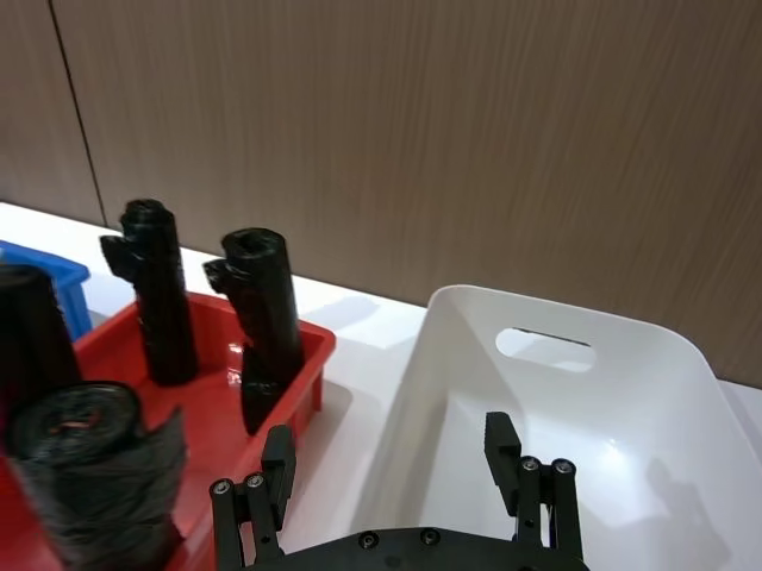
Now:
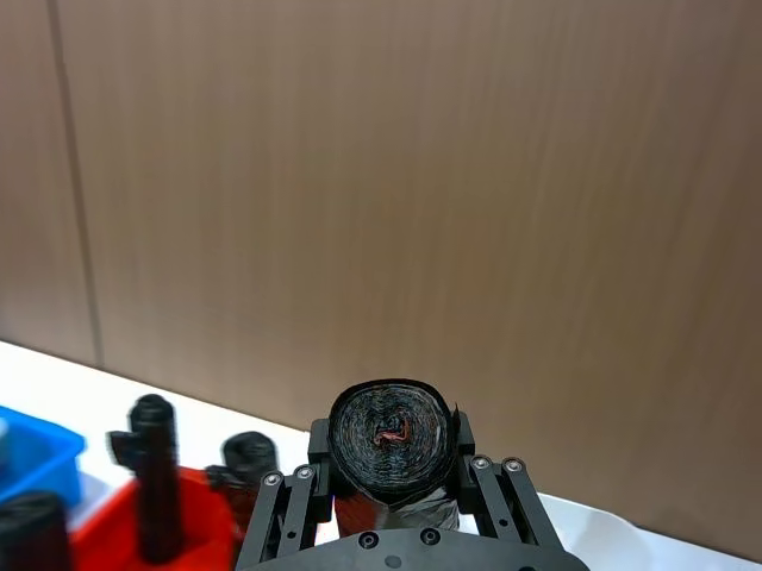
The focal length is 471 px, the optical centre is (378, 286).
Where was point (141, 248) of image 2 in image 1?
[131, 79]
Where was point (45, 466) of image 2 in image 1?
hidden
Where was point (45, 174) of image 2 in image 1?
out of view
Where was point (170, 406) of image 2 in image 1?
[167, 210]
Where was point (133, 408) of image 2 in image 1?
[125, 212]
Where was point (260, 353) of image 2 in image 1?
[269, 196]
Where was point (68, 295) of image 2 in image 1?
[61, 144]
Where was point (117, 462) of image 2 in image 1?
[113, 273]
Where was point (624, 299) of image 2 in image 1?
[687, 98]
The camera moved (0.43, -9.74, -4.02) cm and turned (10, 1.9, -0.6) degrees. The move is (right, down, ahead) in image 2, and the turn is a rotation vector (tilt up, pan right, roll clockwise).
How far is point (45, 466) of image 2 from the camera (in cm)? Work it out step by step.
Match in image 1: hidden, so can't triangulate
Depth ≈ 42.5 cm
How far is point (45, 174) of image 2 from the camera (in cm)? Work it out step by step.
Match in image 1: out of view, so can't triangulate
Depth ≈ 60.7 cm
